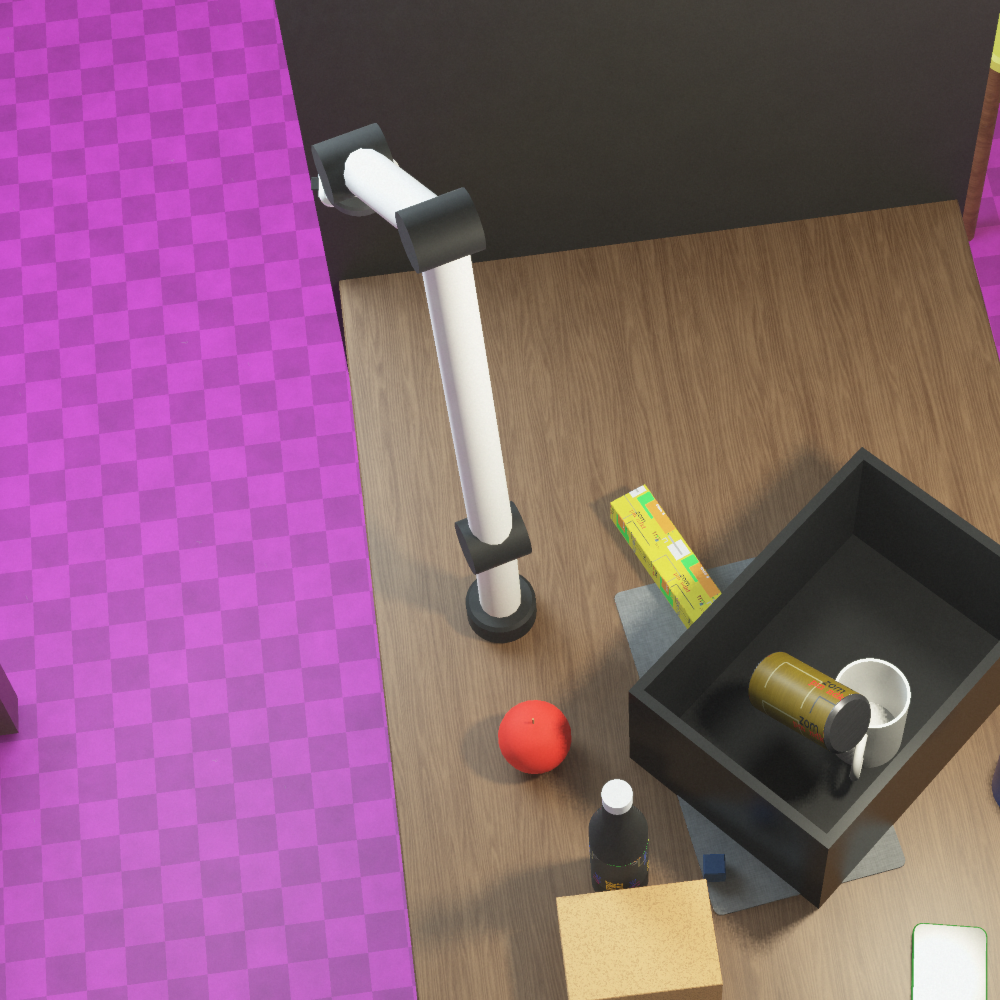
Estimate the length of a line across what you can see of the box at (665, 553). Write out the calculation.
True span ≈ 5.3 cm
Edge pixels: (645, 568), (684, 540)
Span in pixels = sqrt((684 - 645)^2 + (568 - 540)^2) = 48 px
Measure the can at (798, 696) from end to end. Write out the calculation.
True span ≈ 13.2 cm
Edge pixels: (753, 671), (864, 733)
Span in pixels = sqrt((864 - 753)^2 + (733 - 671)^2) = 127 px
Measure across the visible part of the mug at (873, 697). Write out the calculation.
True span ≈ 11.9 cm
Edge pixels: (873, 659), (873, 766)
Span in pixels = 766 - 659 = 107 px
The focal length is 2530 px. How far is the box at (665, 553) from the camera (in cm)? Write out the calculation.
Distance = focal length * true span / span in pixels = 2530 * 5.3 / 48 = 279.4 cm
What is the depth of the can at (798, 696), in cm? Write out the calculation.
Distance = focal length * true span / span in pixels = 2530 * 13.2 / 127 = 263.0 cm
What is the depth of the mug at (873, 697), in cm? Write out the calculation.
Distance = focal length * true span / span in pixels = 2530 * 11.9 / 107 = 281.4 cm
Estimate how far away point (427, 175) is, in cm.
288.6
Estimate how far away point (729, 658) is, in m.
2.751
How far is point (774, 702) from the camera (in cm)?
260.1
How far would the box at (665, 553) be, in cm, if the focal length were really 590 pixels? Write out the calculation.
Distance = focal length * true span / span in pixels = 590 * 5.3 / 48 = 65.1 cm
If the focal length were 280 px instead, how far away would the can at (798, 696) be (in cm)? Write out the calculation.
Distance = focal length * true span / span in pixels = 280 * 13.2 / 127 = 29.1 cm
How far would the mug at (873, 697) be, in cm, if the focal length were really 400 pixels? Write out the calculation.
Distance = focal length * true span / span in pixels = 400 * 11.9 / 107 = 44.5 cm
